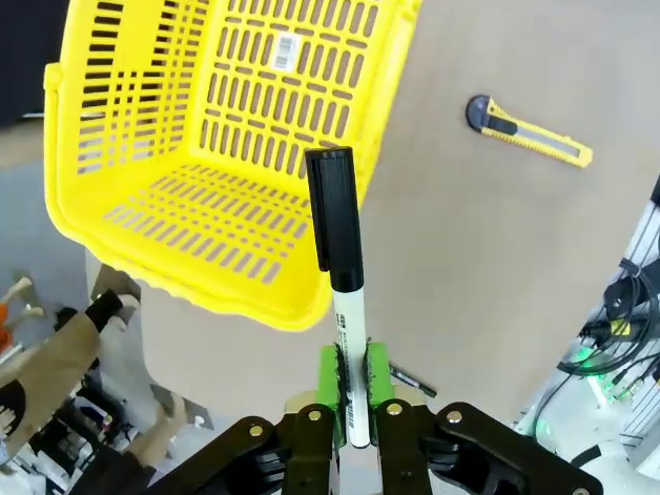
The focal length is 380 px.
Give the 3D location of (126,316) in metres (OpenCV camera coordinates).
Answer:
(-1.085, 0.368, 1.811)

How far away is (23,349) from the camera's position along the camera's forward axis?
7.555ft

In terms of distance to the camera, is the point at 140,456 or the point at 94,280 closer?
the point at 140,456

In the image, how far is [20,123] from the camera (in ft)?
1.342

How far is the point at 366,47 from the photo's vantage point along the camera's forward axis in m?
0.339

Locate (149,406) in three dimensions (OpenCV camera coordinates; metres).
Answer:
(-1.154, 1.012, 2.101)

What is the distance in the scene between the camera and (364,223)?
16.38 inches

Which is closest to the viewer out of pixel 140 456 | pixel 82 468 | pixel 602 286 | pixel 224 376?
pixel 602 286

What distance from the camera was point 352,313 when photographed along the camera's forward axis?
131 mm

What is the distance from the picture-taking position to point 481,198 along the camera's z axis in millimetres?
377

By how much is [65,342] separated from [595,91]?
189.8 cm

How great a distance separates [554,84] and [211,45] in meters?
0.364

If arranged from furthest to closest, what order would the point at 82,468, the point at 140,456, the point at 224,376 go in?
1. the point at 82,468
2. the point at 140,456
3. the point at 224,376

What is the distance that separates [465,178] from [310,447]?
1.124 feet

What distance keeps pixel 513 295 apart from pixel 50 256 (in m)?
2.383

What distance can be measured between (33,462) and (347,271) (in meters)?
2.828

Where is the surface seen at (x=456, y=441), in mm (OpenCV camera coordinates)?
(34, 52, 89)

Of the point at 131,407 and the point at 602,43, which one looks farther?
the point at 131,407

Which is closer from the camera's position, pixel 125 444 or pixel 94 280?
pixel 94 280

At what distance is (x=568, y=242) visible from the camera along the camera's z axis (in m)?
0.371

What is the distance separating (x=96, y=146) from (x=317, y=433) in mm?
314

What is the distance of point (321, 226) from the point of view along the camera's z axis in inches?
4.82

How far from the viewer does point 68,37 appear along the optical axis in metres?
0.209
